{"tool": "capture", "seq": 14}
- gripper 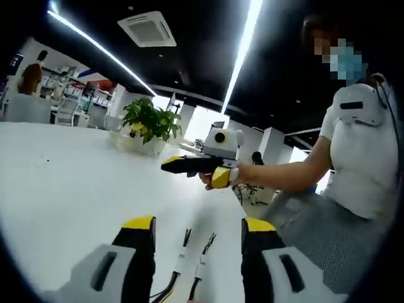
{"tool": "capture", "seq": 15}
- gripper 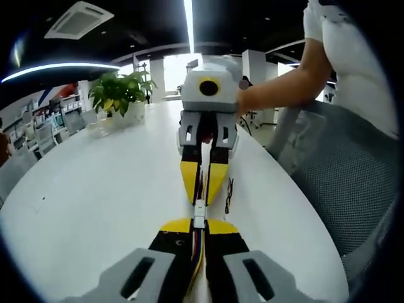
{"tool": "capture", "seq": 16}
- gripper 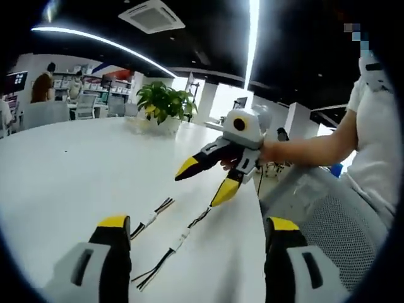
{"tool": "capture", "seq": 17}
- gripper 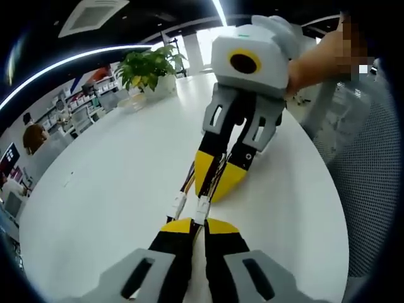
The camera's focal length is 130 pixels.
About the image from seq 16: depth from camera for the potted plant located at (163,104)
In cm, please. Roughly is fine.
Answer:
around 68 centimeters
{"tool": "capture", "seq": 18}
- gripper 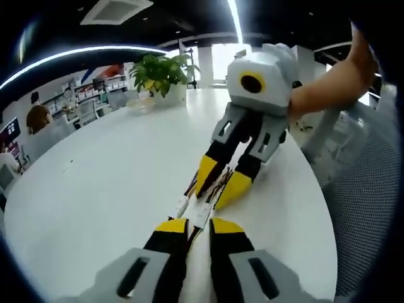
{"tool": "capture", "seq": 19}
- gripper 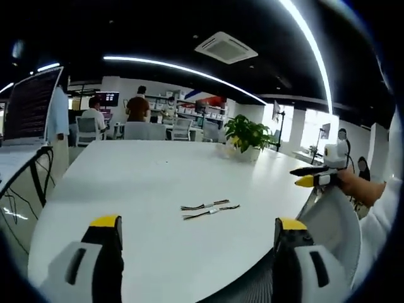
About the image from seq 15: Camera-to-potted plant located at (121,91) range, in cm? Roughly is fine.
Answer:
around 51 centimeters
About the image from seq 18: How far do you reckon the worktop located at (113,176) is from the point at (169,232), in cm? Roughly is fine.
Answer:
around 19 centimeters
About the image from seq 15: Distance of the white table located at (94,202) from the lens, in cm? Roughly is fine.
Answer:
around 18 centimeters
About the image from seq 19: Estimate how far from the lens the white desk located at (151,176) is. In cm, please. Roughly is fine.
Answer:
around 49 centimeters
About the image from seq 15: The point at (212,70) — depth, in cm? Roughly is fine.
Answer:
around 14 centimeters
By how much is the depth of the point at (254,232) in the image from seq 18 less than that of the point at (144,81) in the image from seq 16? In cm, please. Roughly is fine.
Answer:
578 centimeters
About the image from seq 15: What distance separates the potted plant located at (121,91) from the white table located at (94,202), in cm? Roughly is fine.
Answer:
around 55 centimeters
